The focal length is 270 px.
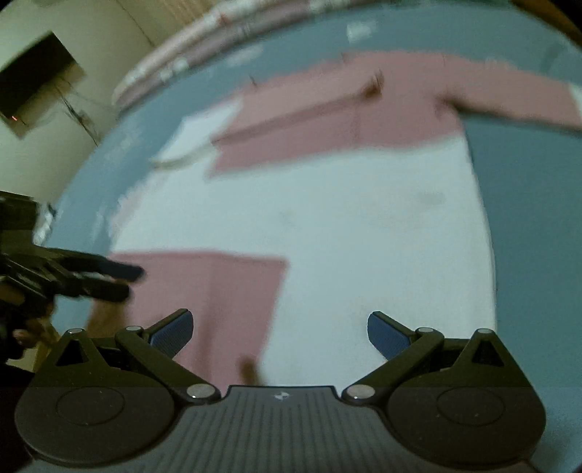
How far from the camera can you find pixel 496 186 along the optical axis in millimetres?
153

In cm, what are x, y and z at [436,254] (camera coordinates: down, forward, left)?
(0.2, 15.1, -9.7)

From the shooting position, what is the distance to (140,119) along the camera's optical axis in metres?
0.90

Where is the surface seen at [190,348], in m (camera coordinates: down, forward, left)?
(0.081, 0.207, 0.077)

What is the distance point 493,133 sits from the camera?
17.6 centimetres

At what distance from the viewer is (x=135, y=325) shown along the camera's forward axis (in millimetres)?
253

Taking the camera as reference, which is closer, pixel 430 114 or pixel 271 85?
pixel 430 114

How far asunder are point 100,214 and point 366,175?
1.828ft

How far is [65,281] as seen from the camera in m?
0.18

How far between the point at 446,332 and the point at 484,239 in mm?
68

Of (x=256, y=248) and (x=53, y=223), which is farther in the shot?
(x=53, y=223)

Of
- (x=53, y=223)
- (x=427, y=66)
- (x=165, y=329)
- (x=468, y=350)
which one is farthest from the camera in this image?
(x=53, y=223)

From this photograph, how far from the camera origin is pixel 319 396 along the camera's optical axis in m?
0.06

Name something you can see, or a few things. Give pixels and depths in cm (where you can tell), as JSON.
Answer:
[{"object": "pink panel", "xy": [218, 291], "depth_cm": 22.4}, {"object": "dark screen", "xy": [32, 80]}]

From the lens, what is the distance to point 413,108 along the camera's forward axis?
22.6cm

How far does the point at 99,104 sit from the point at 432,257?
2.42 metres

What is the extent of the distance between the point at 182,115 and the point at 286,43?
0.35 meters

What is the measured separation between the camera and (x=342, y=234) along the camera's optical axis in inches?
7.67
